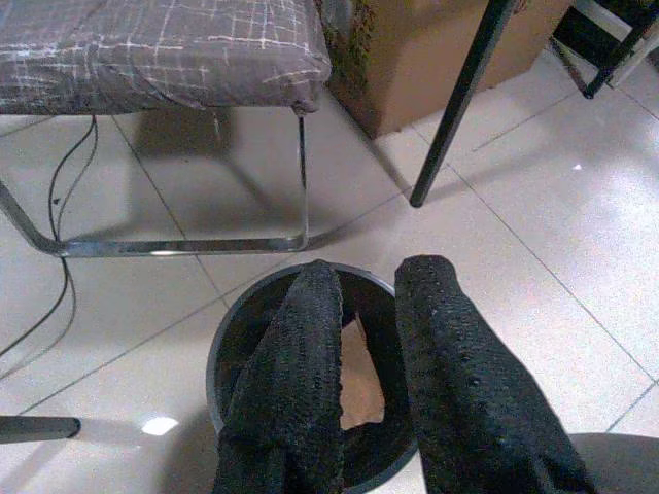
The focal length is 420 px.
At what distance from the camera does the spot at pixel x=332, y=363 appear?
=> ~7.0 cm
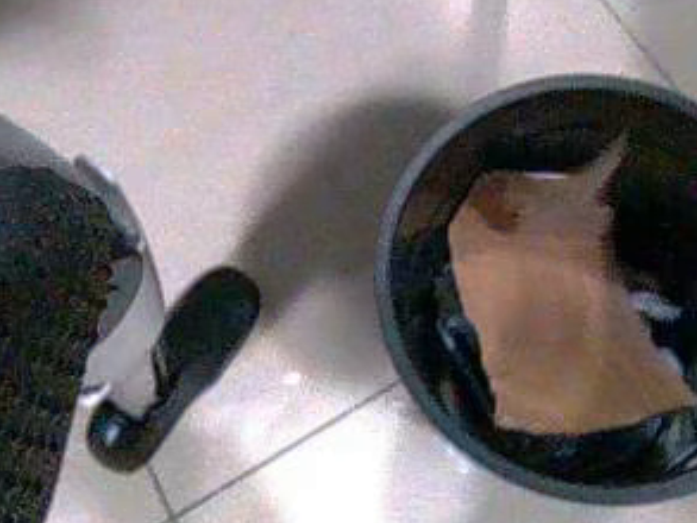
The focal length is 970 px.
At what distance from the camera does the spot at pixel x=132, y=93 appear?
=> ~87.7 cm
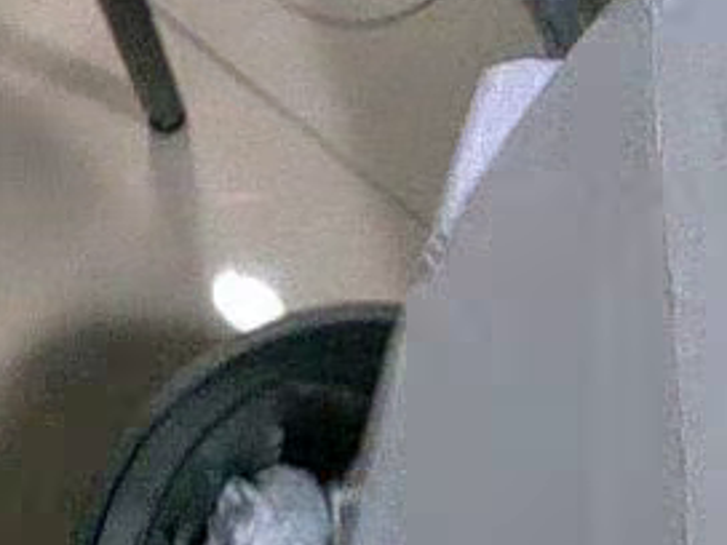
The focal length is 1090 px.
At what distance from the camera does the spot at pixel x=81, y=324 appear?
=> ~71.6 cm
